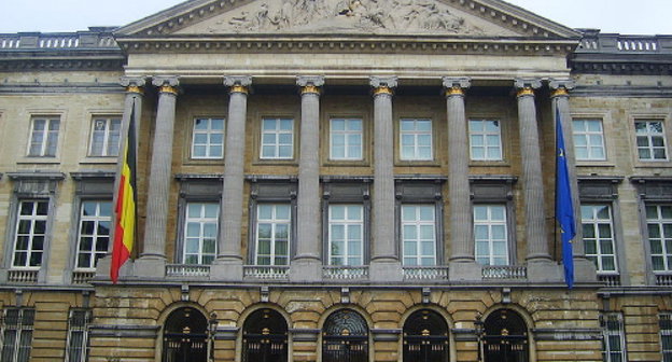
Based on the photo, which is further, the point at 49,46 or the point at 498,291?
the point at 49,46

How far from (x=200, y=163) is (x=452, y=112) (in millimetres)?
11315

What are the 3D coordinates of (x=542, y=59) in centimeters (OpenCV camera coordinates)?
(897, -527, 3200)

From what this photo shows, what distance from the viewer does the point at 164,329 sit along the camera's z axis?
95.1ft

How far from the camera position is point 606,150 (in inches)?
1302

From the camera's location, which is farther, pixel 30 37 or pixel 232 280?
pixel 30 37

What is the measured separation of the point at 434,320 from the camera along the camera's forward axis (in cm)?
2920

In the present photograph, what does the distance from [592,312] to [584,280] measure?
1.27 metres

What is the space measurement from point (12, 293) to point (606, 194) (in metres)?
25.9

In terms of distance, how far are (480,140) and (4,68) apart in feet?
73.3

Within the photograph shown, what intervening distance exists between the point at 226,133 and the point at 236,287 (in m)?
7.42

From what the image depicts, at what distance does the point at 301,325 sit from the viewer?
93.8 feet

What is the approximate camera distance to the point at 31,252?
32062 mm

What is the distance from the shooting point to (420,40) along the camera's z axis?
31656mm

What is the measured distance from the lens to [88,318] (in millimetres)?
30844

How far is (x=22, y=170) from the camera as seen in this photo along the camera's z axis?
32969 mm

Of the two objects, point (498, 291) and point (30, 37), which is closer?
point (498, 291)

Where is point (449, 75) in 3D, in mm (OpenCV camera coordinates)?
(4907, -4535, 31781)

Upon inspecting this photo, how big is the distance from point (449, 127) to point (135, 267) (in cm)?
1421

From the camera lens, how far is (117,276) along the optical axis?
2845 cm

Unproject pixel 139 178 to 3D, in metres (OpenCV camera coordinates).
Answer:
(-8.59, -0.12, 32.16)
